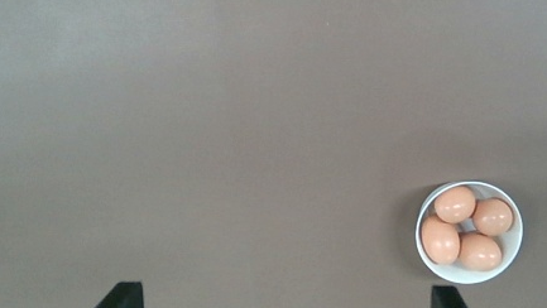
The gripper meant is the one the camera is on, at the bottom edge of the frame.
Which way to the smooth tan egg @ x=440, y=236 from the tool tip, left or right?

I'm going with right.

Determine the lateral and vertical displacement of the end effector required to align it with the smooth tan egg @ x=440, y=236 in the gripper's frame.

Move the gripper 143 millimeters right and 115 millimeters down.

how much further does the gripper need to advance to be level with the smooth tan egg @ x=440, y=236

The smooth tan egg @ x=440, y=236 is 365 millimeters ahead.

